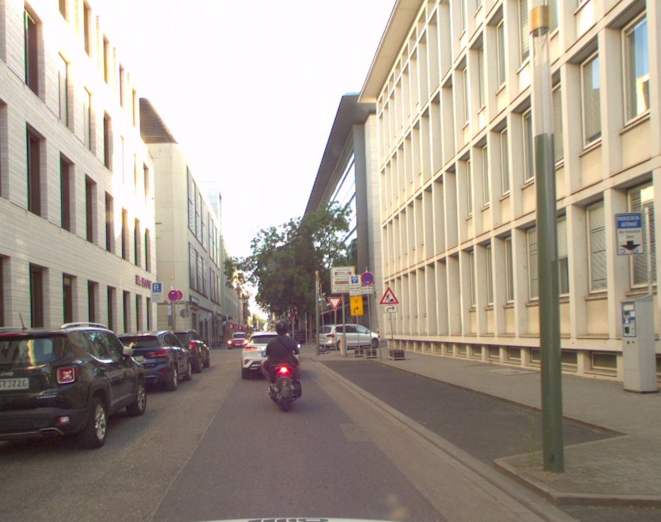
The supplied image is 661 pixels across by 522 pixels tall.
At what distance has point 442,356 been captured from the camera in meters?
20.9

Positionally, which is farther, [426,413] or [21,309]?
[21,309]

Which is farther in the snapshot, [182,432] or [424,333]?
[424,333]

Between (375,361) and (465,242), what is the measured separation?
5883 mm

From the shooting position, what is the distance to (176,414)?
8.73 meters

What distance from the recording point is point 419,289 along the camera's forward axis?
23.7 m

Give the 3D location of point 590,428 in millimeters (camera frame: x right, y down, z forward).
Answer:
(3491, 2272, 7022)

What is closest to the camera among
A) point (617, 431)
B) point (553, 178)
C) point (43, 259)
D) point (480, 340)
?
point (553, 178)

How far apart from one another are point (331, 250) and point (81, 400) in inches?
1462

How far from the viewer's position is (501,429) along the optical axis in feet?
23.3

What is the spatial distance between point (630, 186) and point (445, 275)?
1049 cm

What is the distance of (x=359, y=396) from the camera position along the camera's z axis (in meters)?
11.3

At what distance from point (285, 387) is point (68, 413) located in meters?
3.96

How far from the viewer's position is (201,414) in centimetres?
875

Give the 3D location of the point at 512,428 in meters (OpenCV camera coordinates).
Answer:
(2.54, 2.35, 7.19)

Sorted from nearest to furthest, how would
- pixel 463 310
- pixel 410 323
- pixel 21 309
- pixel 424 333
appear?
pixel 21 309, pixel 463 310, pixel 424 333, pixel 410 323

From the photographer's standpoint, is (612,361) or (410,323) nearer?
(612,361)

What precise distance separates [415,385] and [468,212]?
319 inches

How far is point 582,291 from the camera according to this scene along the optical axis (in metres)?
12.1

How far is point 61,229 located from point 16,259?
3376 mm

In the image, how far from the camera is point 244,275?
168ft

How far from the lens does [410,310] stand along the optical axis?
2489 centimetres

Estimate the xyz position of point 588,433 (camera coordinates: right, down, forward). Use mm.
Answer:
(3324, 2244, 6708)
